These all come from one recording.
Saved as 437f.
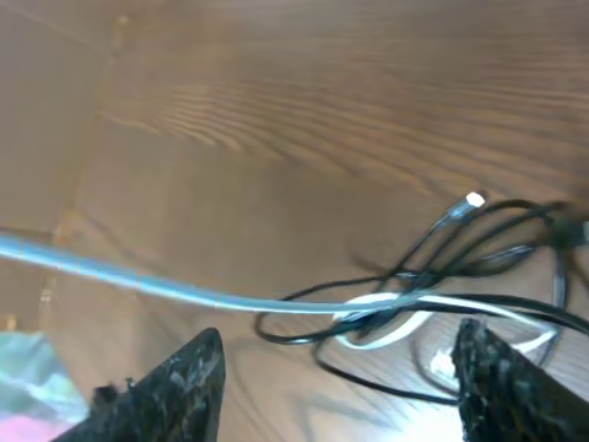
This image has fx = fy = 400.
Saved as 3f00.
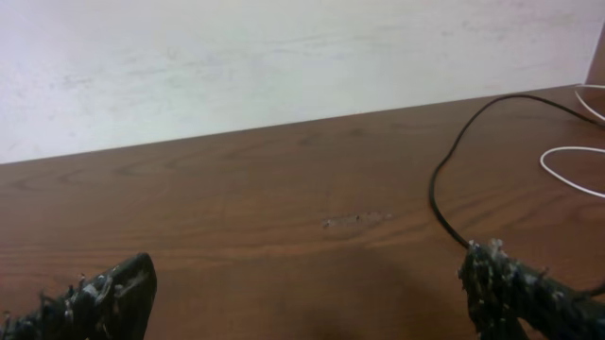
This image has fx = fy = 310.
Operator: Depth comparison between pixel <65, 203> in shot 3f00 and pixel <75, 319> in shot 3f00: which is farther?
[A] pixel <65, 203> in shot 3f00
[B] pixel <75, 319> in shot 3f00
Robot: A
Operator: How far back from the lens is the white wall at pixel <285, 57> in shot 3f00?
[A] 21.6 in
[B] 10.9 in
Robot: A
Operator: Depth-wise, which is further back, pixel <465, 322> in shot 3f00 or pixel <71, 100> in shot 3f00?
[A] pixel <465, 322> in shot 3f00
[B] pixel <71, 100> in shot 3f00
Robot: B
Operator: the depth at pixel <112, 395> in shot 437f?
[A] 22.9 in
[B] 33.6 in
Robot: A
